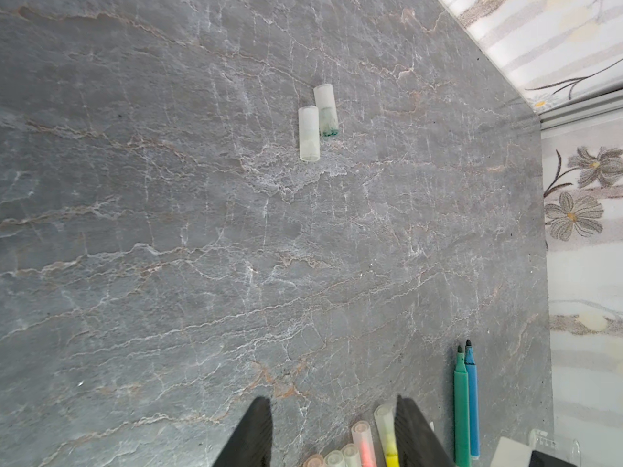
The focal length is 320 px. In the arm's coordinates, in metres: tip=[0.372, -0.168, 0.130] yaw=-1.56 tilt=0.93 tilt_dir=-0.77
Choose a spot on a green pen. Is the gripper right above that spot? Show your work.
Green pen: pixel (460, 376)
Going straight down, the gripper lands at: (187, 350)
Offset right in the image ≈ 0.291 m
Offset up in the image ≈ -0.065 m
Image right, in the arm's axes = (cos(yaw), sin(yaw)) = (cos(-1.56), sin(-1.56)) = (0.011, -1.000)
Image up, in the arm's axes = (-sin(yaw), cos(yaw)) = (1.000, 0.011)
Move = offset right × image right + offset up × image up = 0.291 × (0.011, -1.000) + (-0.065) × (1.000, 0.011) = (-0.062, -0.292) m
Goal = tip + move = (0.372, -0.168) + (-0.062, -0.292) = (0.310, -0.460) m
Length of the move = √((-0.062)² + (-0.292)²) = 0.299 m
Lined up (within 0.02 m)? 0.299 ≥ 0.02, so no
